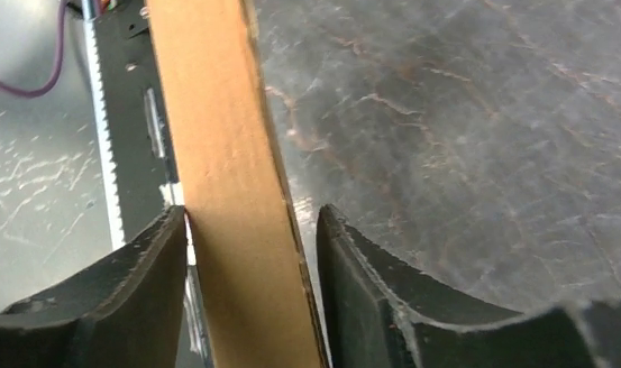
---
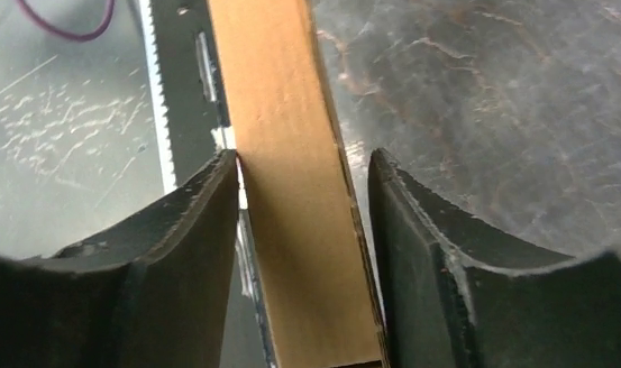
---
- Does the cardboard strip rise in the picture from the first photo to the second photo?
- Yes
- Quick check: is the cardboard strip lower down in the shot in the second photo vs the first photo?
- No
